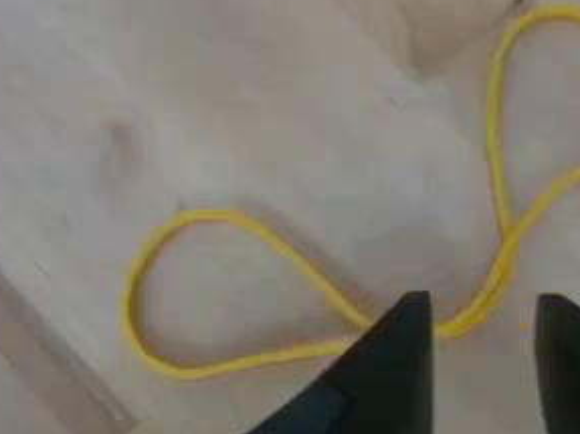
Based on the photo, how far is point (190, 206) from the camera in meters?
0.140

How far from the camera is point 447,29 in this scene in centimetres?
13.8

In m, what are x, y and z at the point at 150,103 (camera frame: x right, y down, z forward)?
(-0.028, -0.023, 0.144)

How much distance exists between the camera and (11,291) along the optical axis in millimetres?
143

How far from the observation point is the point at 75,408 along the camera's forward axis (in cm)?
13.9

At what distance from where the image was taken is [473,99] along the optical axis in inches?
5.36

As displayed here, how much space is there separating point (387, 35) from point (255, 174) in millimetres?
41

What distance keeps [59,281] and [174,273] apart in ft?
0.073

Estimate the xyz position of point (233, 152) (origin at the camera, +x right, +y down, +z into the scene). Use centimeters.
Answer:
(-1.1, -1.3, 14.1)

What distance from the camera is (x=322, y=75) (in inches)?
5.52

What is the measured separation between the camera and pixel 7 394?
0.461ft

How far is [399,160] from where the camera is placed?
13.7 cm

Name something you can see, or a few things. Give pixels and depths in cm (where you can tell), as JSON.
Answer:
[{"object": "yellow band", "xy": [502, 267]}, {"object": "table", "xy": [17, 61], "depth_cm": 14.8}]

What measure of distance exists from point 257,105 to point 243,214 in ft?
0.076

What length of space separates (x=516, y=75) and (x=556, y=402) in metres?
0.076

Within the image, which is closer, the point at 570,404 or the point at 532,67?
the point at 570,404

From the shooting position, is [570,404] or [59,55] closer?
[570,404]
